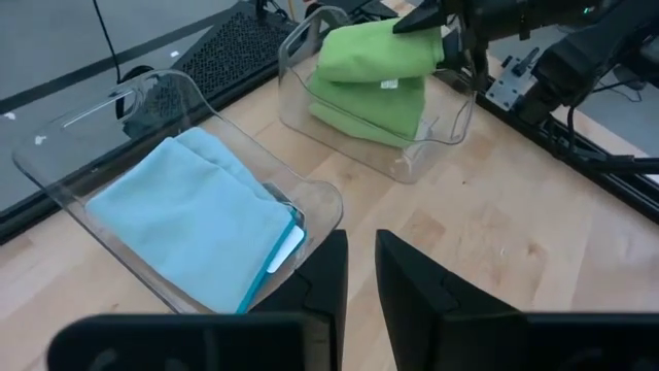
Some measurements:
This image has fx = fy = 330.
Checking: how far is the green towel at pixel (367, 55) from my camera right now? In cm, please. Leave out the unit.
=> 42.4
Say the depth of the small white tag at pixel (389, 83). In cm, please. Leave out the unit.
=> 44.8
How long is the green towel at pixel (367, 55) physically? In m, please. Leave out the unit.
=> 0.153
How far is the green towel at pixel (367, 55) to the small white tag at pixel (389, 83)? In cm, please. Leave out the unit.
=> 5.0
